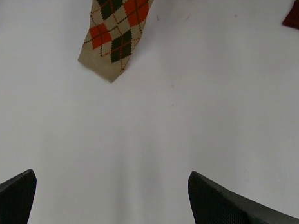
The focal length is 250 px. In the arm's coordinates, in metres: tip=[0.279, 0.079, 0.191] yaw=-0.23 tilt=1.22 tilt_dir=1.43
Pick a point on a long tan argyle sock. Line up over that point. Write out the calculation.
Long tan argyle sock: at (117, 27)
Spot straight below the gripper: (146, 207)
Error right in the picture ≈ -0.023 m
Error up in the picture ≈ 0.229 m
Picture right, in the arm's axes = (cos(yaw), sin(yaw)) = (cos(-0.23), sin(-0.23)) = (0.974, -0.228)
Picture up, in the arm's axes = (-sin(yaw), cos(yaw)) = (0.228, 0.974)
Move = error right * picture right + error up * picture up = -0.023 * (0.974, -0.228) + 0.229 * (0.228, 0.974) = (0.030, 0.228) m
New position = tip + move = (0.279, 0.079) + (0.030, 0.228) = (0.309, 0.307) m
Distance to move = sqrt(0.030^2 + 0.228^2) = 0.230 m
Lined up before the move (within 0.02 m)? 0.230 >= 0.02, so no
